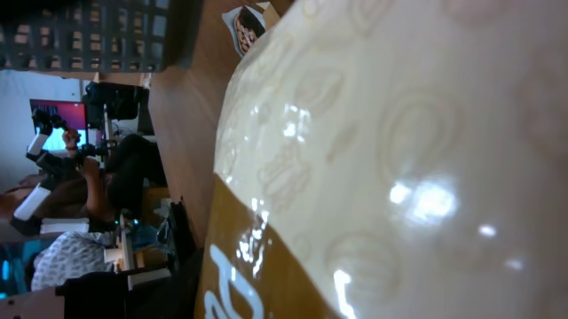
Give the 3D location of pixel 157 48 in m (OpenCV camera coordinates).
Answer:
(-0.171, -0.152, 0.396)

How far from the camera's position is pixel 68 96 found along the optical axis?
298.3 centimetres

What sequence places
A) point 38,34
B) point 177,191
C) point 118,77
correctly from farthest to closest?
1. point 118,77
2. point 177,191
3. point 38,34

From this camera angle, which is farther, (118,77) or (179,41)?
(118,77)

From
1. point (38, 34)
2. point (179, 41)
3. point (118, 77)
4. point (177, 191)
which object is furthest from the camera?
point (118, 77)

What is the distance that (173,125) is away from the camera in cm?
54.1

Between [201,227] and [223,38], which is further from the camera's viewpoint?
[201,227]

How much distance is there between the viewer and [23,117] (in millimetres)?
2749

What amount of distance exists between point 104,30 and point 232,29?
0.557ft

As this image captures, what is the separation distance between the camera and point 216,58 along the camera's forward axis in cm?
35.2

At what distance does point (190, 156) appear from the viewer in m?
0.447

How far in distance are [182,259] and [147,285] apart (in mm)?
59

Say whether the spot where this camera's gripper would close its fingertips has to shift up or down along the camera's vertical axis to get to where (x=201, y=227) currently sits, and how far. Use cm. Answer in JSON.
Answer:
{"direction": "down", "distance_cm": 6.3}

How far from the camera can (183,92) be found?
478mm

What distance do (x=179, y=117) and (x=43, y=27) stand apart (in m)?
0.217

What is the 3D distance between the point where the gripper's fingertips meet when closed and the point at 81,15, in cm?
38.1

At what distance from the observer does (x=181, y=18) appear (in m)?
0.397

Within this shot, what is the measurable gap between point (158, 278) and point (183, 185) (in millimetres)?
153

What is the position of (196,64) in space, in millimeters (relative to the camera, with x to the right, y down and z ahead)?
(-123, -137, 417)

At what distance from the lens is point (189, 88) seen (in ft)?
1.470

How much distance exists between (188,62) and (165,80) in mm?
175

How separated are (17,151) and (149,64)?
3211mm

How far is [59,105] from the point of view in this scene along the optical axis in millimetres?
2899

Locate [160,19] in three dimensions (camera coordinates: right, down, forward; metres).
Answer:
(-0.157, -0.180, 0.370)

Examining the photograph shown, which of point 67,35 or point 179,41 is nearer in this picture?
point 67,35

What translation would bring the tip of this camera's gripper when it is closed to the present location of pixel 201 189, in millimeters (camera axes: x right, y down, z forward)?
(-114, 9, 312)
